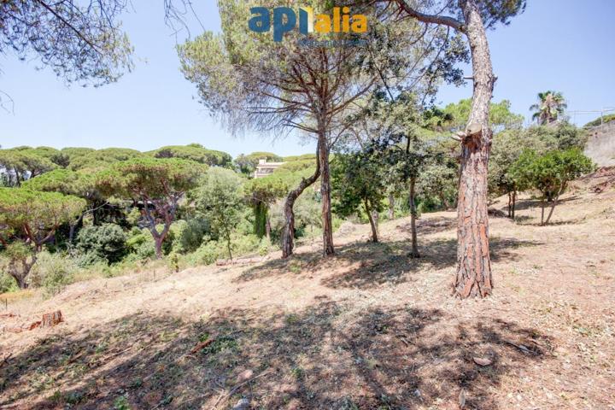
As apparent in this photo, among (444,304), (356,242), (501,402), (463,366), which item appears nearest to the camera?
(501,402)

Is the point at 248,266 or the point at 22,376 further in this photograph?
the point at 248,266

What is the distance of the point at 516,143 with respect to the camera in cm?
1239

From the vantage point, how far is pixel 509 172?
1030 centimetres

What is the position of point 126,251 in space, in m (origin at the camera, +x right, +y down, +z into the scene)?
(-11.53, 2.97, 17.62)

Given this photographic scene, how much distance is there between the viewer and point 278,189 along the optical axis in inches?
738

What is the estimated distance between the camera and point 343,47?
19.6ft

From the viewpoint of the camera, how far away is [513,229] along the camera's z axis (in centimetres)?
891

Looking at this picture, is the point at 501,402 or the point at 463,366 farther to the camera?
the point at 463,366

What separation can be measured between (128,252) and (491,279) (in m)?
19.8

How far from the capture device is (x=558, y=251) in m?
5.24

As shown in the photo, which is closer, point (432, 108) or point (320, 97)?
point (432, 108)

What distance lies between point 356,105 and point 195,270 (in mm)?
7742

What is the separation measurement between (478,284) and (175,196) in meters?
17.7

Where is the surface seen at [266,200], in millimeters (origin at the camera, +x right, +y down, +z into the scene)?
(-2877, -326, 19172)

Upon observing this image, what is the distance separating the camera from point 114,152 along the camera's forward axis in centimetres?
2911

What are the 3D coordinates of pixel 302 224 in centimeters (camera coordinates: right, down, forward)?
(-31, 126, 1805)

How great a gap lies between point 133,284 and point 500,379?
990 centimetres

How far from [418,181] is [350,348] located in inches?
144

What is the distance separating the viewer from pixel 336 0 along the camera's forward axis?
5043 millimetres

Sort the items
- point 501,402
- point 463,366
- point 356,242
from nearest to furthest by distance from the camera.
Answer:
point 501,402, point 463,366, point 356,242

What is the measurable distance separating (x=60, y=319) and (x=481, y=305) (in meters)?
7.38

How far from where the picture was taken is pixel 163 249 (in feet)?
59.5
